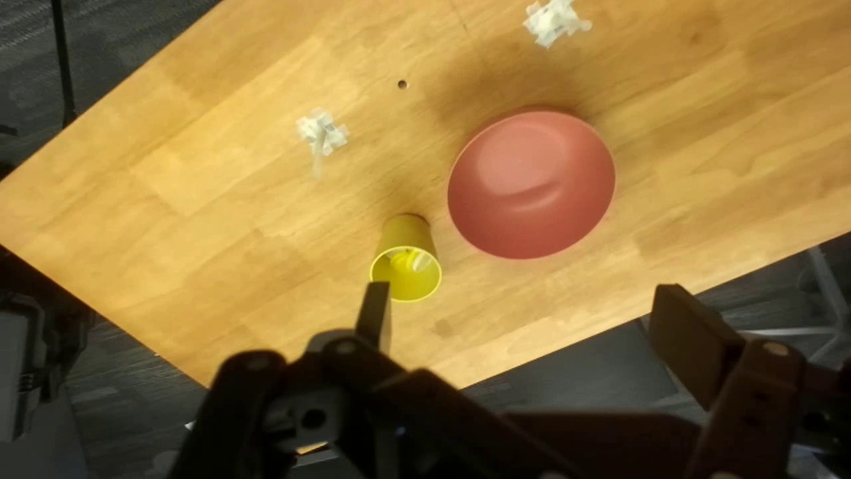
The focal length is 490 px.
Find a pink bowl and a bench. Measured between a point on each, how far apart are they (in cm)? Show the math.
Pink bowl: pixel (532, 187), depth ≈ 54.8 cm
Bench: pixel (200, 165), depth ≈ 53.9 cm
Offset in the image plane ≈ 36.9 cm
Depth offset = 54.8 - 53.9 = 0.9 cm
Straight-line distance = √(offset in the image plane² + depth offset²) = √(36.9² + 0.9²) = 36.9 cm
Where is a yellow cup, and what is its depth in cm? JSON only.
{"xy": [407, 232], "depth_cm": 53.1}
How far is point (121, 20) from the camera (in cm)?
113.6
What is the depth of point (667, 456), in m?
0.08
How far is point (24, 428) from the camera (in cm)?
143.7
